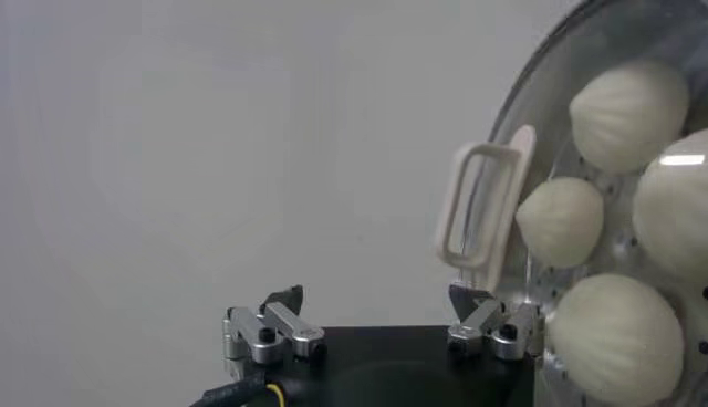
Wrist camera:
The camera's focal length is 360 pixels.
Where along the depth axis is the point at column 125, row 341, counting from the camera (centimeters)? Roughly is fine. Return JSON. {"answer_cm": 59}
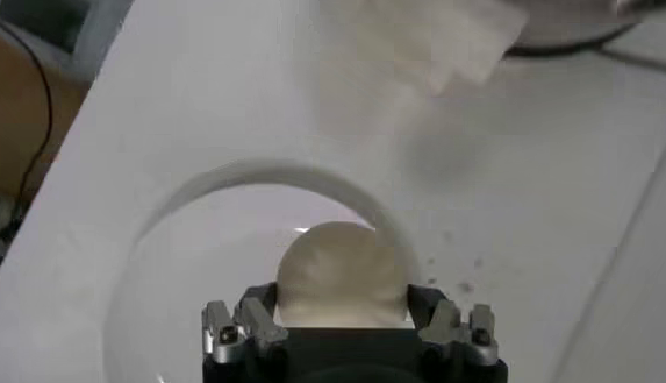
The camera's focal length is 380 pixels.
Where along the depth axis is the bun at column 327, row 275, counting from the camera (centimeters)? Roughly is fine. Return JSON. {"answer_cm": 22}
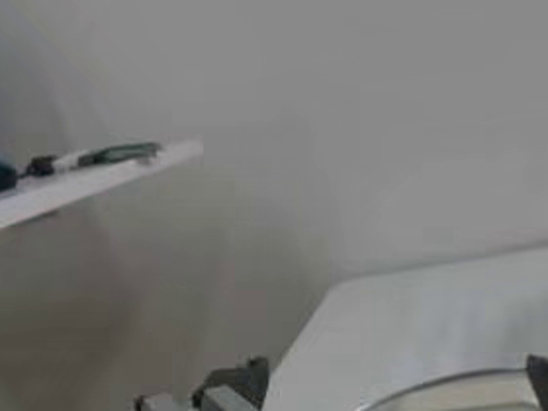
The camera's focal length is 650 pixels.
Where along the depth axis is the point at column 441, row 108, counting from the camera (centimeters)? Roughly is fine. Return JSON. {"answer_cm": 70}
